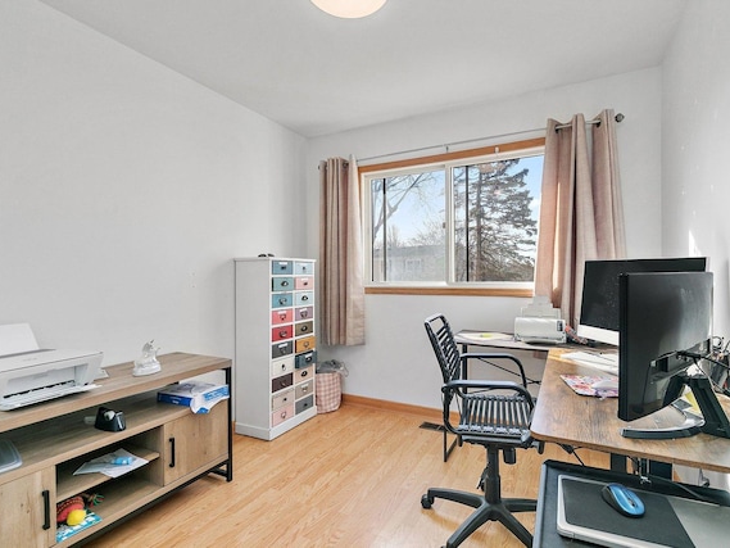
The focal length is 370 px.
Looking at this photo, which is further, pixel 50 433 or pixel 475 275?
pixel 475 275

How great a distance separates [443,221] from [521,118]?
976mm

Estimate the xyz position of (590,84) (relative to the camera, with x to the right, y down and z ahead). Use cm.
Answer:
(159, -134, 256)

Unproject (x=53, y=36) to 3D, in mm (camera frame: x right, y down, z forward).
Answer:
(-1572, -1201, 1965)

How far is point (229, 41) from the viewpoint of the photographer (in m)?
2.21

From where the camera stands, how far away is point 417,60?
7.75 ft

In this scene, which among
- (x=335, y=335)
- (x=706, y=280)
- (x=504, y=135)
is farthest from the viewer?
(x=335, y=335)

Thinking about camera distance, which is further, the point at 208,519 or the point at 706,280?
the point at 208,519

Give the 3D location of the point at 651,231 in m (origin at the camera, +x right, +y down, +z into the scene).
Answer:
(1.91, -0.28, 2.41)

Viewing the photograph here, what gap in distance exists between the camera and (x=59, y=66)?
6.53 ft

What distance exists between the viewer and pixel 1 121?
5.90 feet

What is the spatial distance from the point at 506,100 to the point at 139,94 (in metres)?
2.53

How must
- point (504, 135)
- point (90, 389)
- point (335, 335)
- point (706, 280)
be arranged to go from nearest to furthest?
point (706, 280)
point (90, 389)
point (504, 135)
point (335, 335)

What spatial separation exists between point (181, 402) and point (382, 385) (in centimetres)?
177

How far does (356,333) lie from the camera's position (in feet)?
11.0

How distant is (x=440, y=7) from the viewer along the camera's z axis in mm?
1876

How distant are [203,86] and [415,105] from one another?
1.59 m

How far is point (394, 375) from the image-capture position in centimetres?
330

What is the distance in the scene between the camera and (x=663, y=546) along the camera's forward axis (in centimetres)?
68

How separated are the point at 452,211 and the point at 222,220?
1839 millimetres

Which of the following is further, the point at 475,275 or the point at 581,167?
the point at 475,275

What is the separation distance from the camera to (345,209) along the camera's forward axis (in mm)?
3445

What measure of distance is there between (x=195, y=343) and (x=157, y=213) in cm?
91
